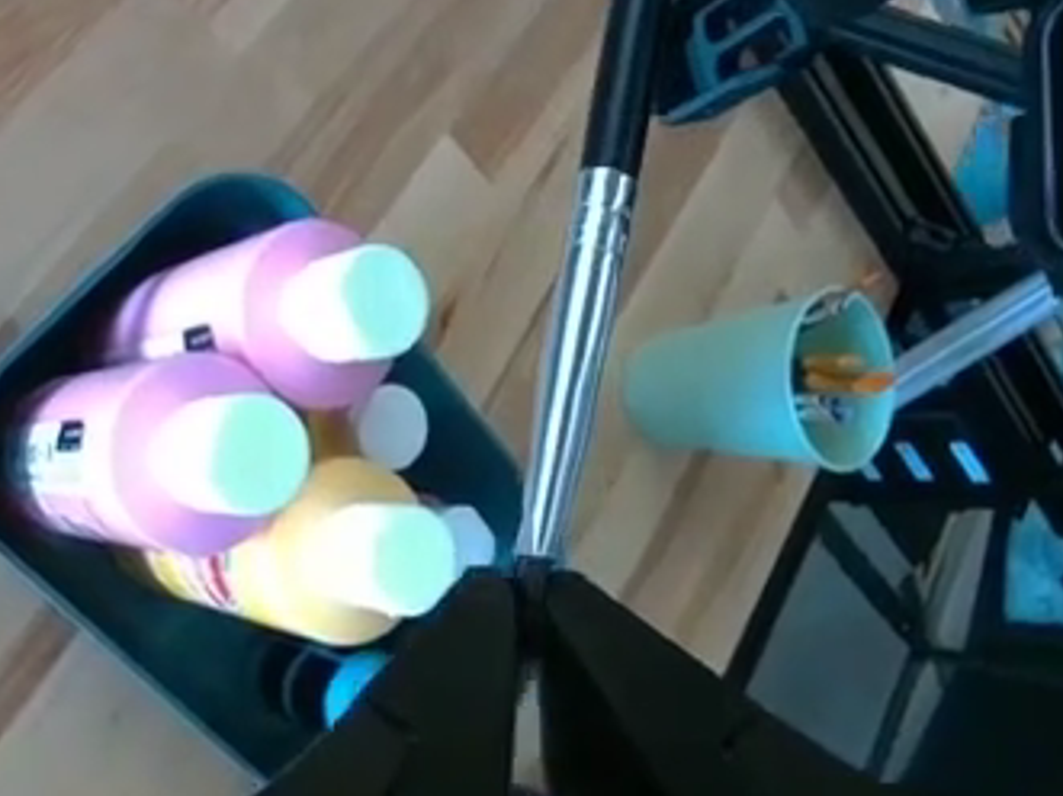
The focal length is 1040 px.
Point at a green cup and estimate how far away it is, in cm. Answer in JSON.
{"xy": [714, 370], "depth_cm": 48.2}
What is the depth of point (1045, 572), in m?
2.073
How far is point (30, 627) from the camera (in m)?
0.362
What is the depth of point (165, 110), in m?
0.390
